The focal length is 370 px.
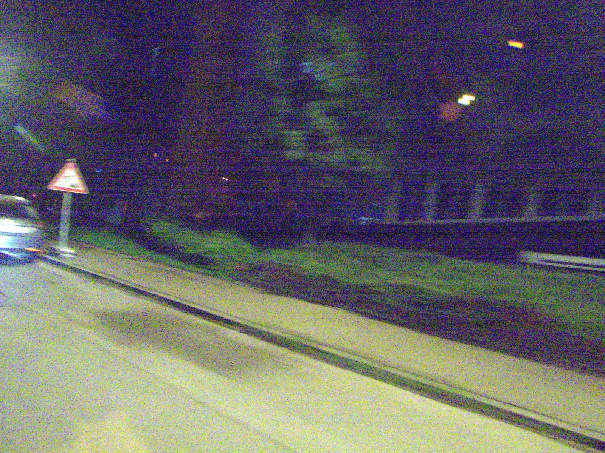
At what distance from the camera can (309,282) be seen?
30.8ft

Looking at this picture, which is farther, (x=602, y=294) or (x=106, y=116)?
(x=106, y=116)

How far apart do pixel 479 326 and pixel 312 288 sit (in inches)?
150

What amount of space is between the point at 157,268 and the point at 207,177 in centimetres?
664

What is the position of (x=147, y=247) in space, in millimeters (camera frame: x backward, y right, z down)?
(-13399, -5398, 706)

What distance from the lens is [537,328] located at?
656 centimetres

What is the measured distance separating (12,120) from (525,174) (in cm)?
2242

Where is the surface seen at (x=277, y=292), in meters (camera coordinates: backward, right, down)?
(-8.64, -0.57, 1.47)

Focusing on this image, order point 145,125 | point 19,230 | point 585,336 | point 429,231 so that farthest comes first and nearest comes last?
point 429,231
point 145,125
point 19,230
point 585,336

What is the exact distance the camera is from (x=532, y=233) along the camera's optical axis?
17.1 metres

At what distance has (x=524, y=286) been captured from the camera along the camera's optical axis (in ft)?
24.9

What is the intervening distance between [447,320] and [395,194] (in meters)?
15.5

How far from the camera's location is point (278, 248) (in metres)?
12.0

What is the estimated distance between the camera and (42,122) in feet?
53.5

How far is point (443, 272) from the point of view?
849cm

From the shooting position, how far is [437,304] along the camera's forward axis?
749cm

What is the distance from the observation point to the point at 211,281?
30.2 feet

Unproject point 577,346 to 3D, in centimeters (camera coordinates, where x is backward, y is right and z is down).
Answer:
(-584, 454, 192)

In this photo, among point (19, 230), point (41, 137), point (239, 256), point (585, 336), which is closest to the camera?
point (585, 336)

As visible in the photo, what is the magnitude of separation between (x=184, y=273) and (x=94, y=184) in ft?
33.4

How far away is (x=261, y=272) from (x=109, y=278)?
3.63 meters

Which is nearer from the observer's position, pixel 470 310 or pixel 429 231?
pixel 470 310
